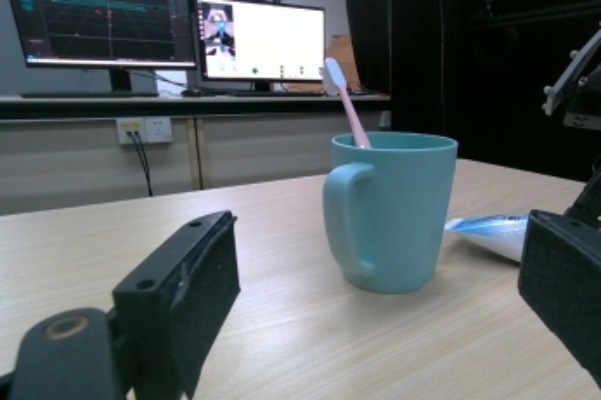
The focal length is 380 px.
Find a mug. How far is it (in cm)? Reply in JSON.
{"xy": [394, 212], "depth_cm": 23.3}
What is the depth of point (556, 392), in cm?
17.6
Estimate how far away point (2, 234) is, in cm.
35.4
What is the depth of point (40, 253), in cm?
31.6
